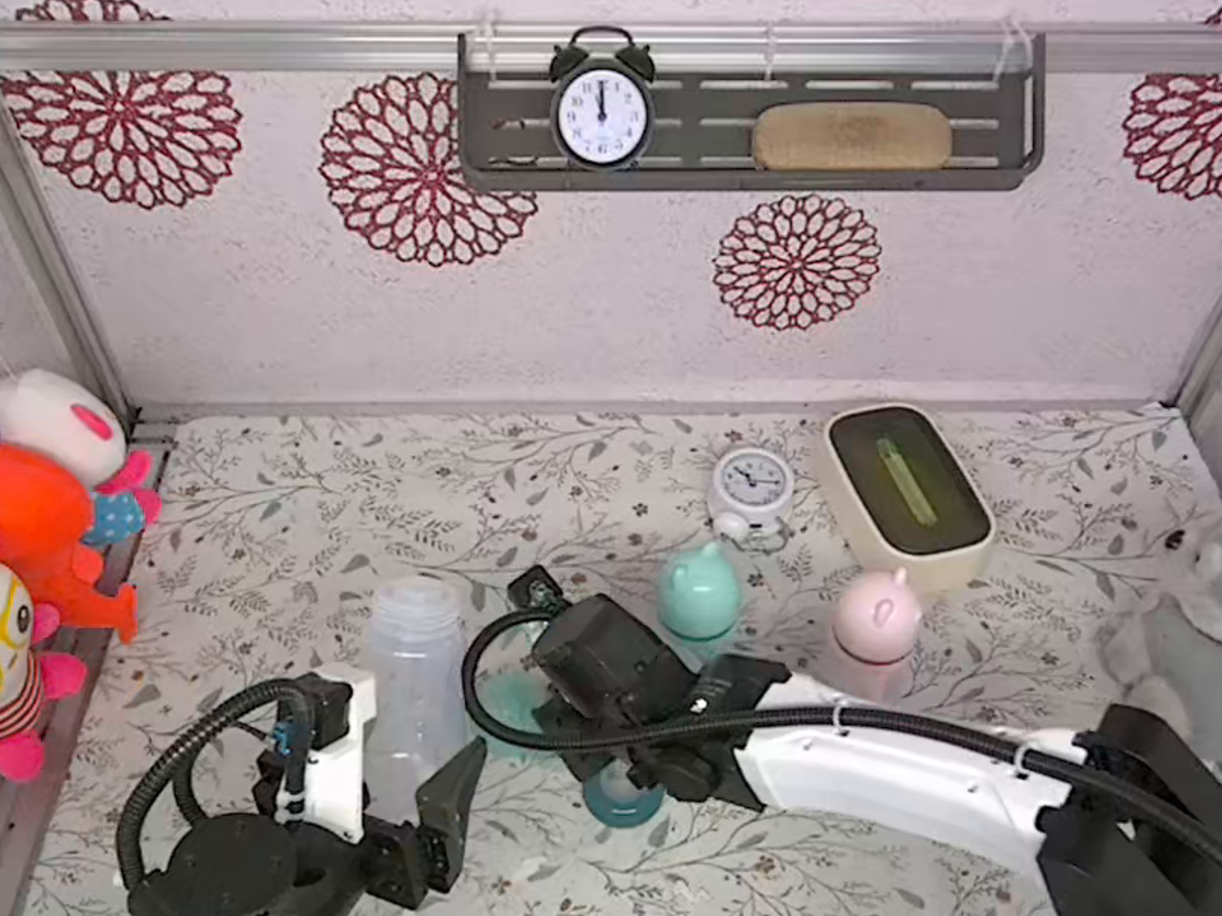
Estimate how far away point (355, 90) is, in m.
0.995
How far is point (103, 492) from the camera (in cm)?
102.7
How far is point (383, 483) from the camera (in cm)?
117.9
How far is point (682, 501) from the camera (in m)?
1.160
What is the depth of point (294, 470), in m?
1.186
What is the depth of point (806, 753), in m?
0.591
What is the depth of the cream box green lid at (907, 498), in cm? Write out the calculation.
True size ≈ 15.2 cm
Opposite edges: (826, 498), (988, 498)
Size in the image = 988 − 826 = 162 px
Focal length ≈ 1130 px
Depth = focal length × true size ÷ size in the image = 1130 × 15.2 ÷ 162 = 106.0 cm
